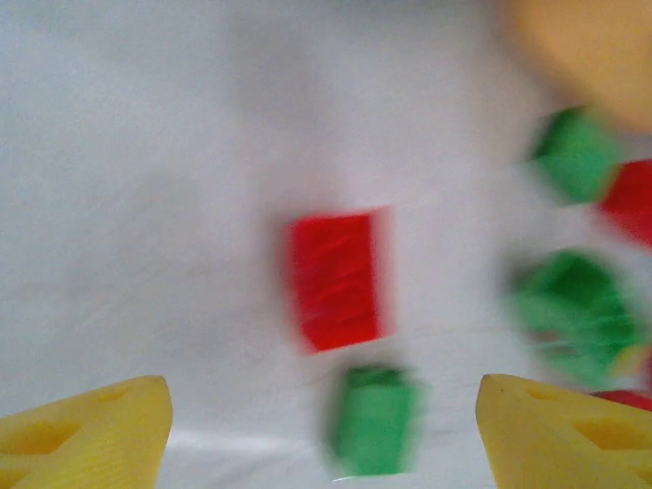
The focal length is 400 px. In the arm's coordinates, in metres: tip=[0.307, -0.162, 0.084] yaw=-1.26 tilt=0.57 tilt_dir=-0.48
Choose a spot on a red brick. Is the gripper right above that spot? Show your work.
Red brick: at (336, 280)
Spot straight below the gripper: (249, 328)
Gap right in the picture ≈ 0.025 m
Gap up in the picture ≈ 0.020 m
Picture right, in the arm's axes = (cos(yaw), sin(yaw)) = (cos(-1.26), sin(-1.26)) = (0.306, -0.952)
Picture up, in the arm's axes = (-sin(yaw), cos(yaw)) = (0.952, 0.306)
Move = gap right × picture right + gap up × picture up = 0.025 × (0.306, -0.952) + 0.020 × (0.952, 0.306) = (0.027, -0.018) m
Goal = tip + move = (0.307, -0.162) + (0.027, -0.018) = (0.334, -0.180) m
Length of the move = √(0.027² + (-0.018)²) = 0.032 m
Lined up (within 0.02 m)? 0.032 ≥ 0.02, so no
